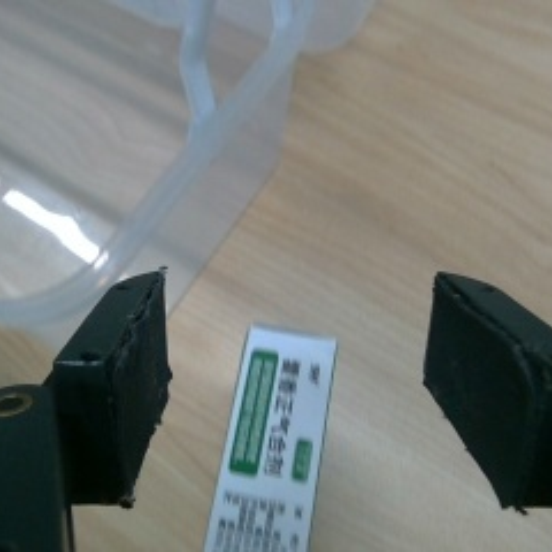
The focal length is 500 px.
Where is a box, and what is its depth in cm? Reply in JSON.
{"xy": [261, 520], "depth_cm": 13.1}
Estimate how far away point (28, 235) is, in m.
0.268
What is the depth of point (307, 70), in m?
0.320
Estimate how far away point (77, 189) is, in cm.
28.0
